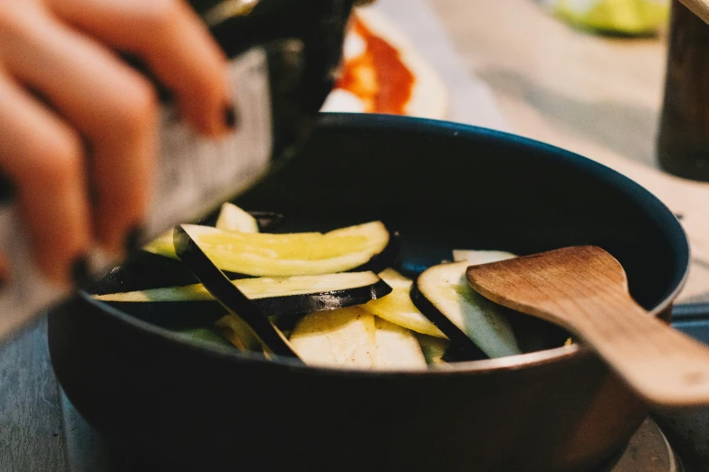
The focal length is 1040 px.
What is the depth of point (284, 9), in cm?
29.0
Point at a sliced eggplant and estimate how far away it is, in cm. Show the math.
Pixel: (257, 294)
Edges: (97, 299), (390, 288)
Span in the image = sqrt((390 - 97)^2 + (299 - 288)^2) = 293 px
True span ≈ 10.8 cm
Depth = focal length * true span / span in the image = 1040 * 10.8 / 293 = 38.3 cm
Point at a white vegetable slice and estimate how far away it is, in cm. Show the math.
Pixel: (285, 249)
Edges: (146, 249), (385, 247)
Span in the image = sqrt((385 - 146)^2 + (249 - 247)^2) = 239 px
True span ≈ 9.6 cm
Depth = focal length * true span / span in the image = 1040 * 9.6 / 239 = 41.8 cm
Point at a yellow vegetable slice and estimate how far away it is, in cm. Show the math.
Pixel: (253, 288)
Edges: (93, 297), (378, 278)
Span in the image = sqrt((378 - 93)^2 + (297 - 278)^2) = 286 px
True span ≈ 10.7 cm
Depth = focal length * true span / span in the image = 1040 * 10.7 / 286 = 38.9 cm
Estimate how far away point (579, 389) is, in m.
0.31
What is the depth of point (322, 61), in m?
0.30
